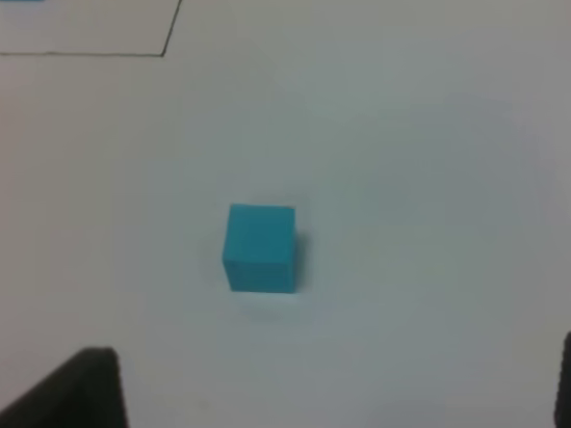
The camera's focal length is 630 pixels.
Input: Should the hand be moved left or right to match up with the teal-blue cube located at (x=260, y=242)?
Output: left
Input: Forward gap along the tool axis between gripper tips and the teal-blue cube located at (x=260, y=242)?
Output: 24.2 centimetres
